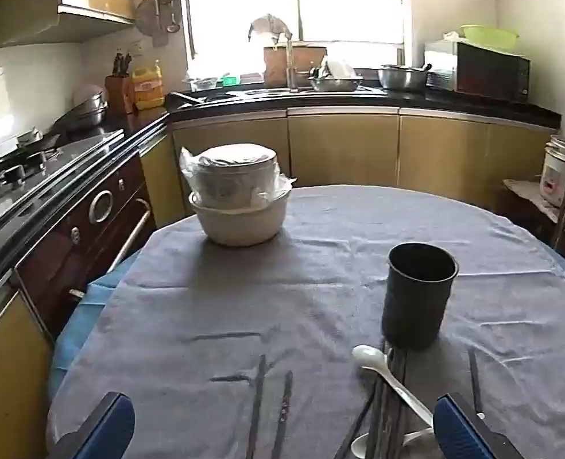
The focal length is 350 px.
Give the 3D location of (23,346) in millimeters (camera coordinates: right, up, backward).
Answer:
(-349, -139, -360)

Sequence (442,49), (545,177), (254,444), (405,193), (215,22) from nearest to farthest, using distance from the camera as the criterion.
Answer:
(254,444)
(405,193)
(545,177)
(442,49)
(215,22)

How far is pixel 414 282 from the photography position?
1.109ft

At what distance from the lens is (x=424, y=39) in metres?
1.610

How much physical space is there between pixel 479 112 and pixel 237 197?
3.954 feet

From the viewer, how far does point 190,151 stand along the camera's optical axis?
126.8 cm

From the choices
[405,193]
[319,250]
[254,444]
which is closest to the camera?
[254,444]

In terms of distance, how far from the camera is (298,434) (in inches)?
11.48

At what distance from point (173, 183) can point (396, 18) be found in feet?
4.821

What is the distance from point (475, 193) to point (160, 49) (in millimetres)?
1642

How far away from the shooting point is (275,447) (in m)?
0.279

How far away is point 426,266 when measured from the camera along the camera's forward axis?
1.297ft

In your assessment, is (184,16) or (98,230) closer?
(98,230)

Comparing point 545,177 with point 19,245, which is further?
point 545,177

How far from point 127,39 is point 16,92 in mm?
697

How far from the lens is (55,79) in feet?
4.123

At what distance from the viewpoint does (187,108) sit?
1218 millimetres

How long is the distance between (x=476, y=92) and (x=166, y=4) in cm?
152.2

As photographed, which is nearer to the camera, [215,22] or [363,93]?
[363,93]

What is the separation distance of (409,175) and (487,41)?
865 mm

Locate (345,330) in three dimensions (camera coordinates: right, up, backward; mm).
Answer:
(79, -123, -415)

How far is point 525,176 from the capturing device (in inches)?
52.86

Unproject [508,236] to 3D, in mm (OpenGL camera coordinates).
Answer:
(454, 6, -608)
